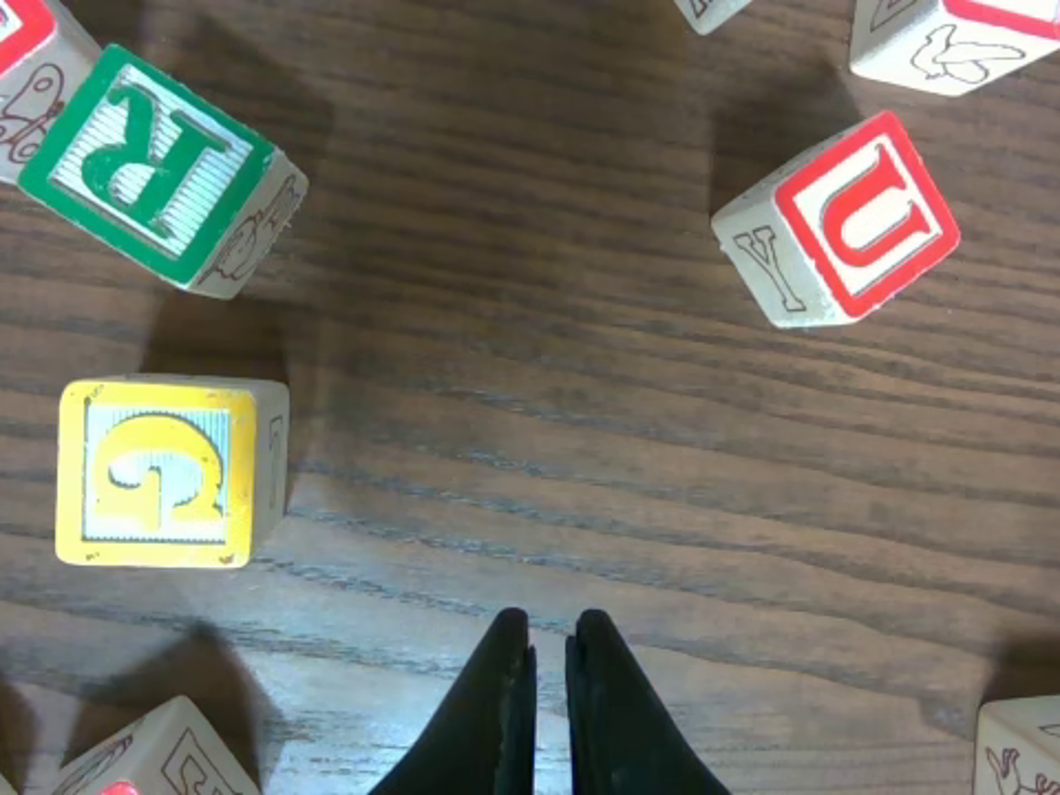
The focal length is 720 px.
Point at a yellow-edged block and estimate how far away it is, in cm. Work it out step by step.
Position in the image: (171, 495)
Opposite edges: (169, 567), (175, 377)
Span in the image = sqrt((175 - 169)^2 + (567 - 377)^2) = 190 px
True span: about 3.2 cm
Depth = focal length * true span / span in the image = 720 * 3.2 / 190 = 12.1 cm
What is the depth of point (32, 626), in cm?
14.3
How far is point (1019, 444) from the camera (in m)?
0.177
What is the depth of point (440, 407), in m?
0.153
